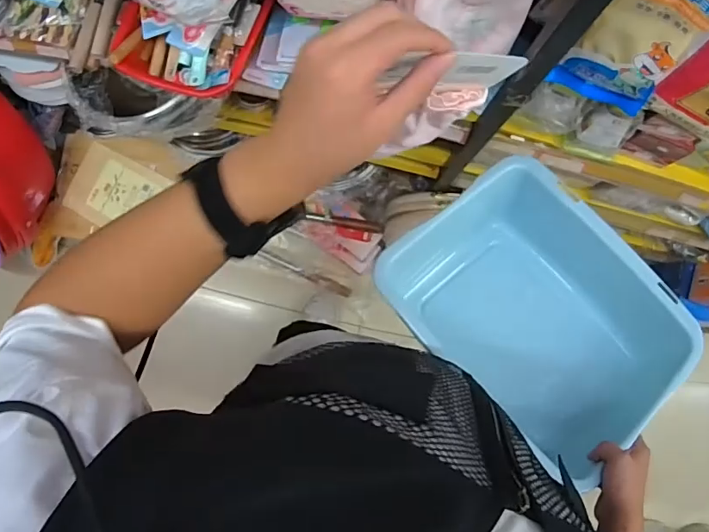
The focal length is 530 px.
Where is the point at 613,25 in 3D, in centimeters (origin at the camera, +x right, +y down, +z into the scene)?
(28.3, -25.5, 48.1)

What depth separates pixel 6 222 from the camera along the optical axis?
107.7cm

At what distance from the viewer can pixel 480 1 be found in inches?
21.75

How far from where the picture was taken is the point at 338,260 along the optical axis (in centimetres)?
131.7

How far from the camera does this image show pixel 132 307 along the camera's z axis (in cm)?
32.6

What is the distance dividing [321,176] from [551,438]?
49.0 cm

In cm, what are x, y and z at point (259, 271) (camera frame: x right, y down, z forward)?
(-26.0, 1.8, 143.2)

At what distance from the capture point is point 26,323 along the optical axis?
29.0cm

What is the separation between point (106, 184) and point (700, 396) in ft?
6.43

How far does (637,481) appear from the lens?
48.8 centimetres

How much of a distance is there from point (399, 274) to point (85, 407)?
0.46 meters

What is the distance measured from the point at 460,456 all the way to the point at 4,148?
120.8 cm

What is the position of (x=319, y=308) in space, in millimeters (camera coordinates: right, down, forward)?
(-94, 116, 1436)

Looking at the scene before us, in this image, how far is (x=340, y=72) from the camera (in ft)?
0.92

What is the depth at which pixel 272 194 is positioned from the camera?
0.33 meters

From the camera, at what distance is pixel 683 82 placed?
53.4 cm
